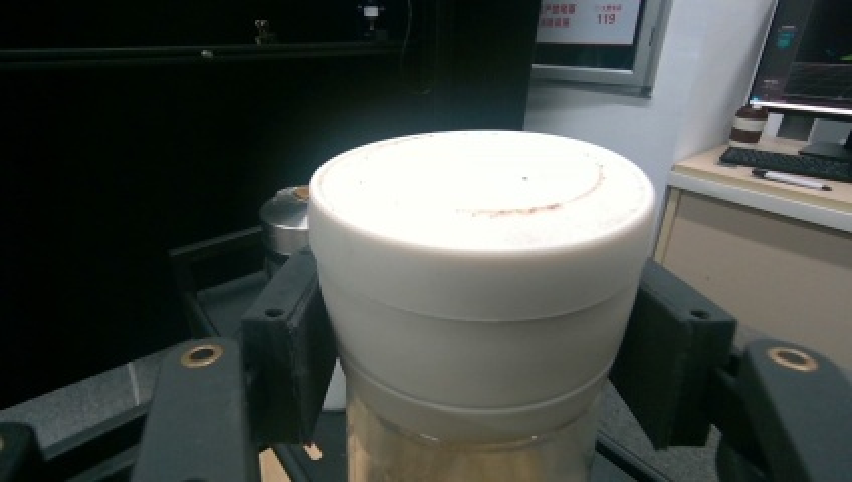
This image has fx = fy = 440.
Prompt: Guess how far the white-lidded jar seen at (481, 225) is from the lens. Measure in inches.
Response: It's roughly 2.4 in from the lens.

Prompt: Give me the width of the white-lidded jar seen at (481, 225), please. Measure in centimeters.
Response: roughly 4.9 cm

